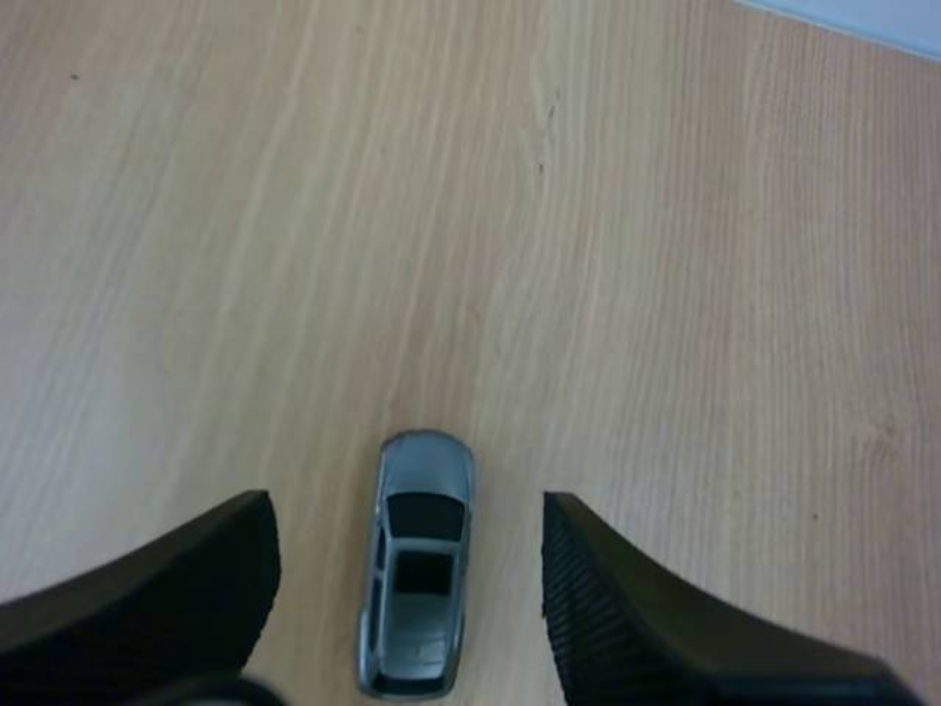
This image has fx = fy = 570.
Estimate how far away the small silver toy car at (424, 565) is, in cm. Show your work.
Actual size ~ 2.4 cm
Opposite edges: (369, 562), (466, 569)
Apparent size = sqrt((466 - 369)**2 + (569 - 562)**2) = 97 px
Distance = focal length * actual size / apparent size = 570 * 2.4 / 97 = 14.1 cm
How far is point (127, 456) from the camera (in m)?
0.156
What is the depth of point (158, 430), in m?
0.158
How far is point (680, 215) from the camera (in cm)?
20.0
